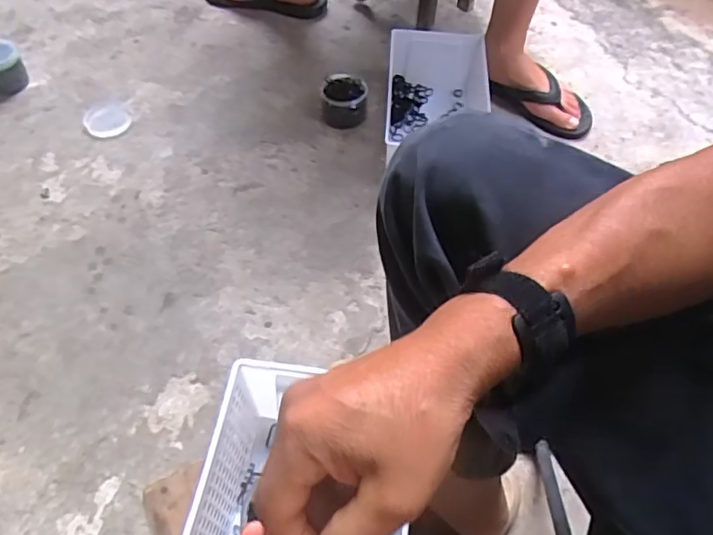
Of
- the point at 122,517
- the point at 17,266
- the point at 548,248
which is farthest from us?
the point at 17,266

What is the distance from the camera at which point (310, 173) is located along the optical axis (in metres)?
0.981

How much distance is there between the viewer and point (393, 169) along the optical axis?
0.384m

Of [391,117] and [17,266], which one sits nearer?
[17,266]

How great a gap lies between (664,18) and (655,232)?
1430mm

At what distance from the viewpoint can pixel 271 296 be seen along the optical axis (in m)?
0.841

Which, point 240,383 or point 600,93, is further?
point 600,93

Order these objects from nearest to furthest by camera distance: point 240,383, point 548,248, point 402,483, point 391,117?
point 402,483 < point 548,248 < point 240,383 < point 391,117

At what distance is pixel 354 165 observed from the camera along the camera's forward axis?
0.984m

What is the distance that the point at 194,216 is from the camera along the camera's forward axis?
3.022 ft

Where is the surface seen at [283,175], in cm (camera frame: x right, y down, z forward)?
(-12.6, -15.9, 97.6)

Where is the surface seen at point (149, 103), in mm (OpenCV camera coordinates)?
(-390, -310, 1067)

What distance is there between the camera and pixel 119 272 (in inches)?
33.99

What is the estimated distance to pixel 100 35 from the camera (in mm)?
1182

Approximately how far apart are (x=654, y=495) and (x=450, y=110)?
2.822 ft

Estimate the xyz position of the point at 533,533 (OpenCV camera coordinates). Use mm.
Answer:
(204, 306, 662)

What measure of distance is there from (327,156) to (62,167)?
18.04 inches

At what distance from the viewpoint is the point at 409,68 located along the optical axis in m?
1.072

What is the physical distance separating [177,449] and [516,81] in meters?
0.873

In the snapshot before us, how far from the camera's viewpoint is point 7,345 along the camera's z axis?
79.4 centimetres

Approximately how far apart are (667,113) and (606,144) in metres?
0.189

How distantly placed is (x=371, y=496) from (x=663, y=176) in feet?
0.785

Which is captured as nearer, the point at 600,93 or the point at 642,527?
the point at 642,527
